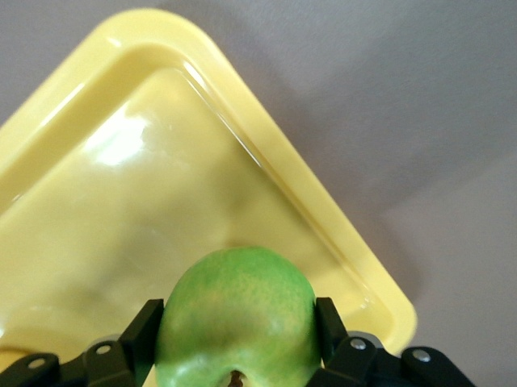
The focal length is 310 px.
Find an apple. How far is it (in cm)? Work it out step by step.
Pixel: (237, 319)
Endpoints: (162, 316), (322, 316)
Size in the image = 322 - 162 = 160 px
Real size ≈ 7.1 cm
Distance from the camera = focal length · real size / size in the image = 310 · 7.1 / 160 = 13.8 cm
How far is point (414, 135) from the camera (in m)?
0.184
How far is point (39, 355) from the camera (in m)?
0.105
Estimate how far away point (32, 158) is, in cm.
16.6
